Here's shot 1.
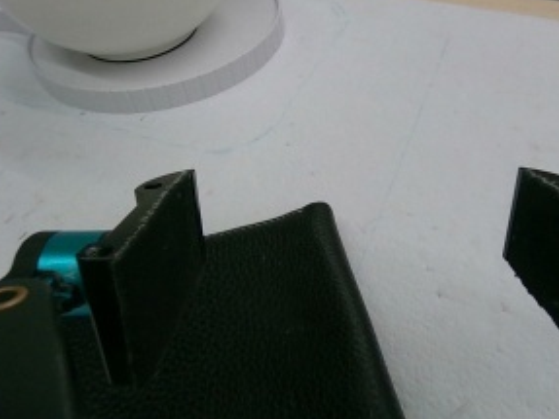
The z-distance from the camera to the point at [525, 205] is 3.8 inches.
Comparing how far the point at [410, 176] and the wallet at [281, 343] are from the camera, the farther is the point at [410, 176].
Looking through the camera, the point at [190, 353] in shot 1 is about 5.7 inches away.
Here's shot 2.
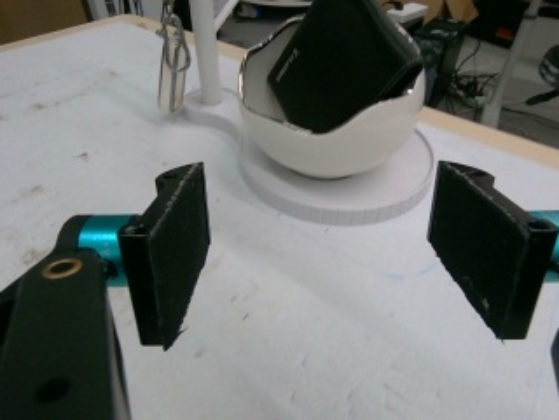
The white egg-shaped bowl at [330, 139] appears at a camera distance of 9.3 inches.
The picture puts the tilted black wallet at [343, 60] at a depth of 9.9 inches.
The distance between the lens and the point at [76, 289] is 2.6 inches.
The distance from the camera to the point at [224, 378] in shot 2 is 7.6 inches.
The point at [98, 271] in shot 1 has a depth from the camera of 2.9 inches.
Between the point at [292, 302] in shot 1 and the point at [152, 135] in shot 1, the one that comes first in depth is the point at [292, 302] in shot 1.
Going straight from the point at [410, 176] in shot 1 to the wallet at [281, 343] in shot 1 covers 4.0 inches.
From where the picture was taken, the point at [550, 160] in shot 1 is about 7.6 inches away.
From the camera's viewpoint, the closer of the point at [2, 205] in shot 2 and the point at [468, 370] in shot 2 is the point at [468, 370] in shot 2.
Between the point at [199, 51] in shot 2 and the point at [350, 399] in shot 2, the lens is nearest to the point at [350, 399] in shot 2.
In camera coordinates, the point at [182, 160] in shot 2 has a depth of 13.2 inches.
